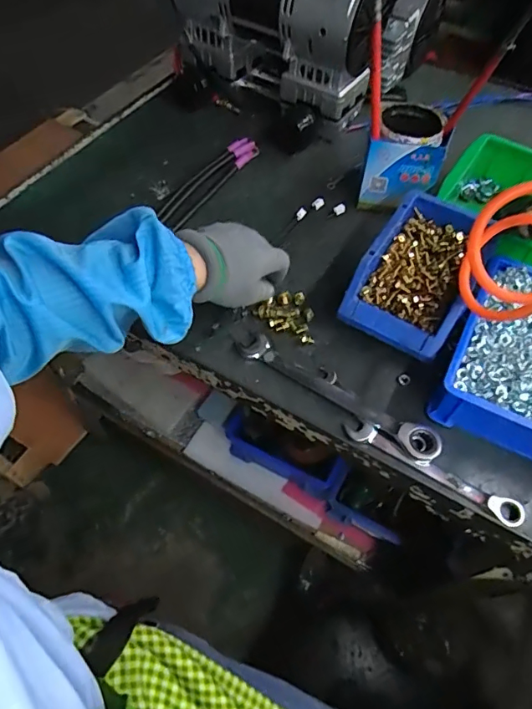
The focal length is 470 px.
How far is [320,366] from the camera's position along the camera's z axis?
50.9 centimetres

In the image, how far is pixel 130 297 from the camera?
1.180 feet

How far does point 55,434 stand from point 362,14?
1017mm

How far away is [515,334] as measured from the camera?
46.9 centimetres

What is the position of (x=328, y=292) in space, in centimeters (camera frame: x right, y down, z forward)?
(7.6, -7.6, 58.2)

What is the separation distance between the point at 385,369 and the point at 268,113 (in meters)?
0.47

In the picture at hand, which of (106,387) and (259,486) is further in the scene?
(106,387)

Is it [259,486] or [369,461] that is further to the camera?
[259,486]

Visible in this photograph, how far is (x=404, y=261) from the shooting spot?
534 mm

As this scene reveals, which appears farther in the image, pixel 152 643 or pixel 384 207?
pixel 384 207

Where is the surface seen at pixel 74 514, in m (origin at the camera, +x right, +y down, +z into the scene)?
(-0.468, 0.391, 1.158)

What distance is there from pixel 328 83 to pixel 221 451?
0.62m

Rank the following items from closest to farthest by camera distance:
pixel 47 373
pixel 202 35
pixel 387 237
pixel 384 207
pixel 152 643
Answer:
pixel 152 643
pixel 387 237
pixel 384 207
pixel 202 35
pixel 47 373

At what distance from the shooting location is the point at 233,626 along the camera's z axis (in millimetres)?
1049

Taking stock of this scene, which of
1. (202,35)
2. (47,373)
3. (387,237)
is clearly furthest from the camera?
(47,373)

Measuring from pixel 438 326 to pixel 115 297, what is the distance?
0.32m

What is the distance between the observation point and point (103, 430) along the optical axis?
113.9 cm

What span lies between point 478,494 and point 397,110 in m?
0.48

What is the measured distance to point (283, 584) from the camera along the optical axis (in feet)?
3.43

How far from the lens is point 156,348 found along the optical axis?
53.0cm

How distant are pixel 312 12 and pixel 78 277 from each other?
19.17 inches

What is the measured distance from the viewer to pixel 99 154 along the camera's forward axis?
0.72 meters

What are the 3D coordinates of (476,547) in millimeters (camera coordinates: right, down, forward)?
(309, 283, 696)
